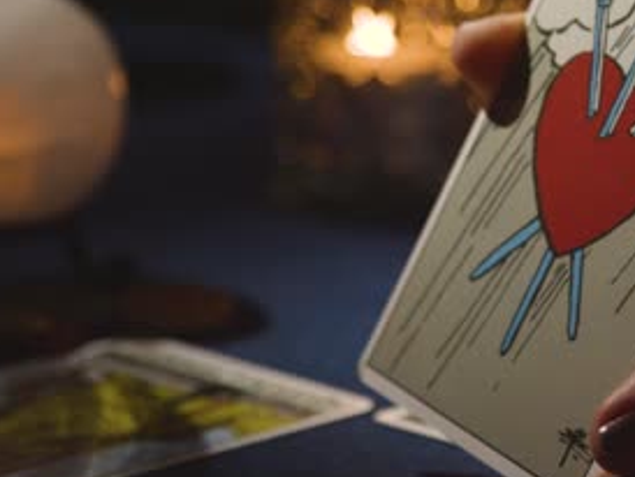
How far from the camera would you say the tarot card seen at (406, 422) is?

That's 14.1 in.

